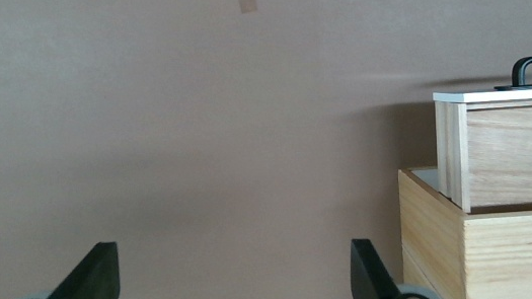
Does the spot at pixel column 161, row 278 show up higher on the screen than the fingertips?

No.

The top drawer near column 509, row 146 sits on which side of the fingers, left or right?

Right.

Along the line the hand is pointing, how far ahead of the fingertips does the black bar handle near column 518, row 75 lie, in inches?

About 10.6 inches.

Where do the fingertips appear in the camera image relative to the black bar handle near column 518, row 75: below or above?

Below.

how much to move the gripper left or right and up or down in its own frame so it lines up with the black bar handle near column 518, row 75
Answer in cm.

Right by 29.1 centimeters, then up by 6.5 centimeters.

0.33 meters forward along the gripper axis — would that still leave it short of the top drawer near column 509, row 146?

No.

